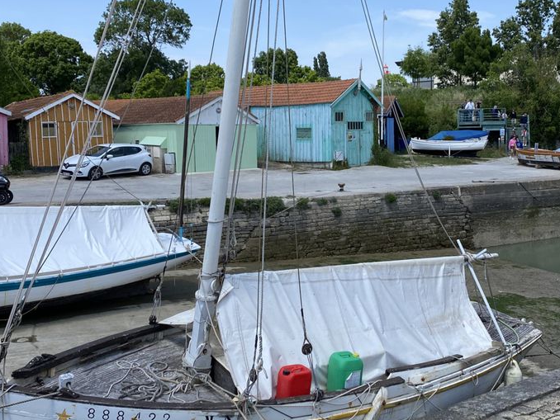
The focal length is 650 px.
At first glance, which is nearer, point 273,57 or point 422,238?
point 273,57

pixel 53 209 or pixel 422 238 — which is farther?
pixel 422 238

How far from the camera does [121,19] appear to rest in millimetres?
50068

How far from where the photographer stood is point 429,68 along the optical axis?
5986cm

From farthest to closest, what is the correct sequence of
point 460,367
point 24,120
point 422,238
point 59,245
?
point 24,120, point 422,238, point 59,245, point 460,367

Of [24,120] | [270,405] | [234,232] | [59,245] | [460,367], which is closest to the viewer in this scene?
[270,405]

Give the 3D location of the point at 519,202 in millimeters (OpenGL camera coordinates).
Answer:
(9603, 293, -25403)

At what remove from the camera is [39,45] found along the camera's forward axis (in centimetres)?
4991

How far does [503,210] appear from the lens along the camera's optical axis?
81.6 feet

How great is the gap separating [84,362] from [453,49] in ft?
184

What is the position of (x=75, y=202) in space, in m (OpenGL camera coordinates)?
(-5.72, 0.22, -18.65)

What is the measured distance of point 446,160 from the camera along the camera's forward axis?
1451 inches

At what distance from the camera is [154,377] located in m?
7.54

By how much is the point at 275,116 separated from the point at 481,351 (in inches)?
1031

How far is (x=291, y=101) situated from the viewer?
111 feet

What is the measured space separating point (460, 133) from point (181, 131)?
19.1 meters

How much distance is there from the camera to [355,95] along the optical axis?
3258 cm

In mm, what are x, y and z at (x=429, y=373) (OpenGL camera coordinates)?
(1806, -1975, -7808)

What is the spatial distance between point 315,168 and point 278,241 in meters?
11.9

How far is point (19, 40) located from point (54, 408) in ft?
172

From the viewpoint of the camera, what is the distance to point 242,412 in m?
6.55

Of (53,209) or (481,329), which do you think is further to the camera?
(53,209)

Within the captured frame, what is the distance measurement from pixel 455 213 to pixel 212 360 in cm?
1779
